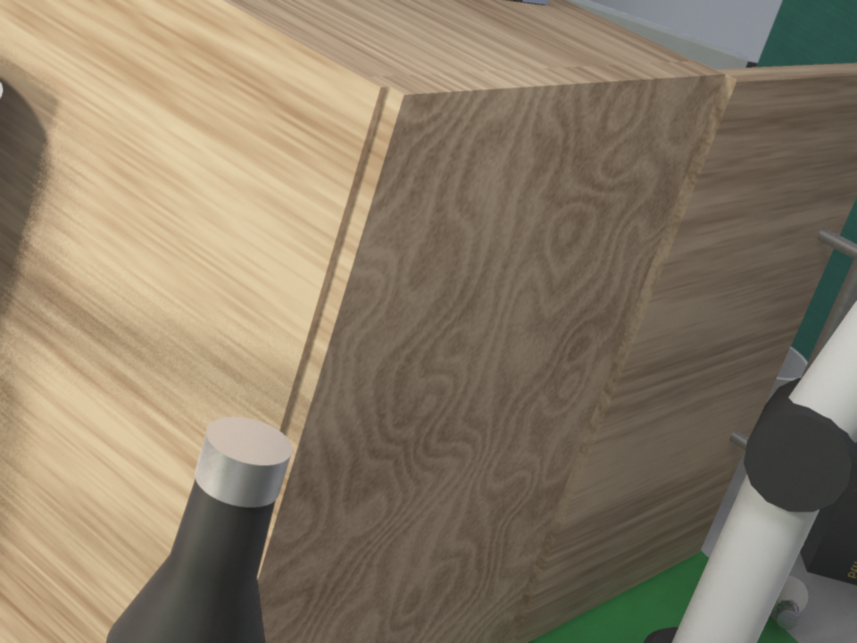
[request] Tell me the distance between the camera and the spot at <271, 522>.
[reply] 0.613m
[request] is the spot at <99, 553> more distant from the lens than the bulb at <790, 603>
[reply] no
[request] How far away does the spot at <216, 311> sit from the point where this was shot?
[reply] 0.609m
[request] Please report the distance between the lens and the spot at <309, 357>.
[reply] 0.586m
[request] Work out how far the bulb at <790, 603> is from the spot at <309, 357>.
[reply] 0.492m
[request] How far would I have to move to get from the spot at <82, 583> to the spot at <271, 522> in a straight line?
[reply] 0.126m
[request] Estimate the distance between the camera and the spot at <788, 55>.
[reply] 3.311m
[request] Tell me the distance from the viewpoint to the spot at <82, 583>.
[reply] 0.690m
